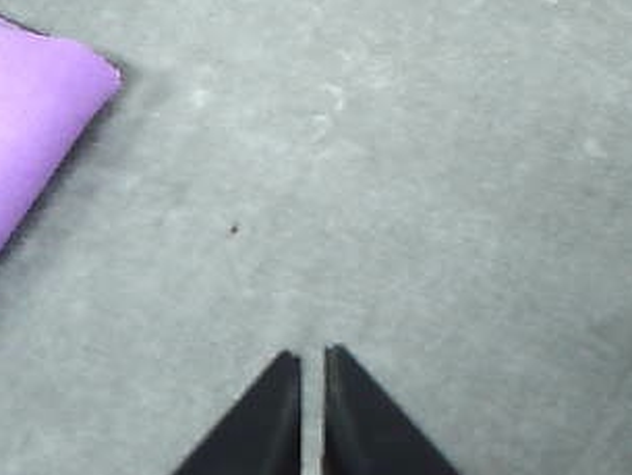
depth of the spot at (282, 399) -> ~0.110 metres
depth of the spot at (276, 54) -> ~0.340 metres
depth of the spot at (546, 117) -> ~0.306 metres
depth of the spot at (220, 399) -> ~0.293 metres
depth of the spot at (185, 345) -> ~0.303 metres
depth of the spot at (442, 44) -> ~0.326 metres
